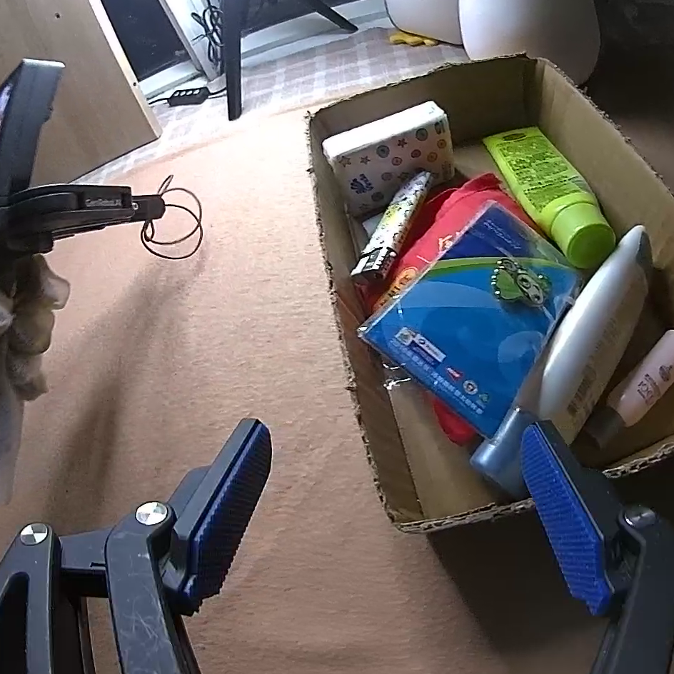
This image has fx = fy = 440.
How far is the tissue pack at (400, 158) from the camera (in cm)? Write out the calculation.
Real size ≈ 7.5 cm
Opposite edges: (337, 182), (451, 139)
Size in the image = √((451 - 337)² + (182 - 139)²) = 122 px
Depth = focal length × real size / size in the image = 440 × 7.5 / 122 = 27.0 cm
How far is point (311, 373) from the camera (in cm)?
25.2
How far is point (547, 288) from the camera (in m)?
0.186
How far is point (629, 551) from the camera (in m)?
0.065
